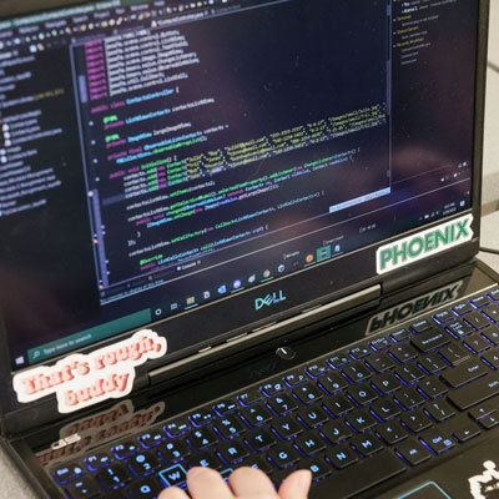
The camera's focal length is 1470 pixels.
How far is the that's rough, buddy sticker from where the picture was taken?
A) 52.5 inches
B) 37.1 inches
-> B
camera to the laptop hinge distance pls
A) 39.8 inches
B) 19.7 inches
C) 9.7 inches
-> A
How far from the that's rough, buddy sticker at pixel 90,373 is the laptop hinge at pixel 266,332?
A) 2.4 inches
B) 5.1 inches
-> B
